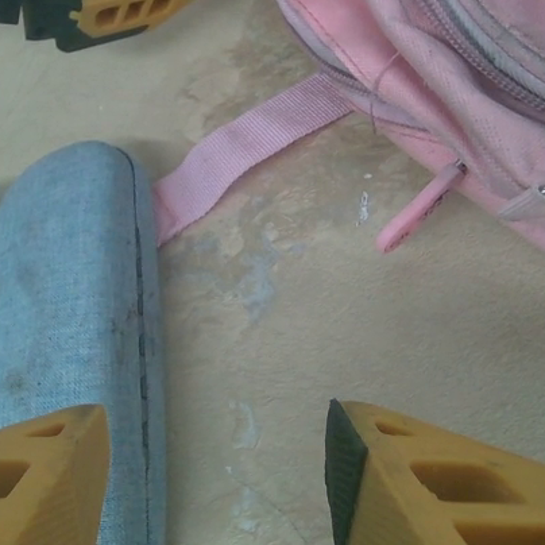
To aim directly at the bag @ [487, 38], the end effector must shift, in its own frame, up.
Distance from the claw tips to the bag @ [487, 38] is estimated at 99mm.
